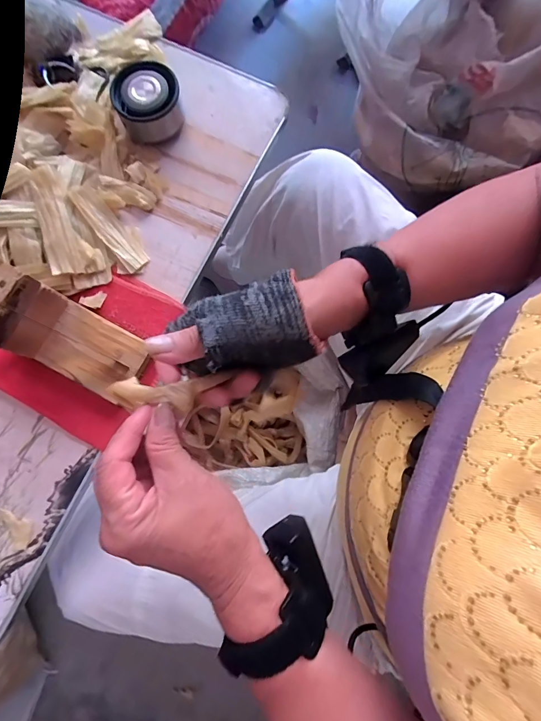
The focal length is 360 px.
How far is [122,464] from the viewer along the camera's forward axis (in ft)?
0.682

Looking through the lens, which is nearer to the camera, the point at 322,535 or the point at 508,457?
the point at 508,457

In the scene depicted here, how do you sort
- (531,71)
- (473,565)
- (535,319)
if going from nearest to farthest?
(473,565), (535,319), (531,71)

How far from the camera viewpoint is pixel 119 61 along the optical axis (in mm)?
369

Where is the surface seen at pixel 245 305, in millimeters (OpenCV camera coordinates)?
(-16, -35, 232)

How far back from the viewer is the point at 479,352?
21.9cm

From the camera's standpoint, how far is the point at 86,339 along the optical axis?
317mm

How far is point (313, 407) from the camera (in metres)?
0.576

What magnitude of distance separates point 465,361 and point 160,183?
318 millimetres

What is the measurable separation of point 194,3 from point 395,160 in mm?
598

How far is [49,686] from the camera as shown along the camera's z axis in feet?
2.348

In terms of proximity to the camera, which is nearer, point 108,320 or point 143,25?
point 108,320

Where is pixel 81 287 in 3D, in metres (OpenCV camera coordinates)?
(-0.174, -0.067, 0.334)

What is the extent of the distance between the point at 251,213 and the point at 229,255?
10.8 centimetres

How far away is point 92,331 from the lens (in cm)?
31.8

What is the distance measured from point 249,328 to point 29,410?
0.235m

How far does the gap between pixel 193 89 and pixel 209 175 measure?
94 millimetres

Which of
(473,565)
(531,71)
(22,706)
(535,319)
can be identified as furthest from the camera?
(22,706)

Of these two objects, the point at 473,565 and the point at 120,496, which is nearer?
the point at 473,565

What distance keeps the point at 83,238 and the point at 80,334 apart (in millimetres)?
93

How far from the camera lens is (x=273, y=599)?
0.212 meters

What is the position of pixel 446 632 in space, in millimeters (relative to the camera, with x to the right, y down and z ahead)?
(76, 119, 156)

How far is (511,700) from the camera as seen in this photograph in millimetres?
132
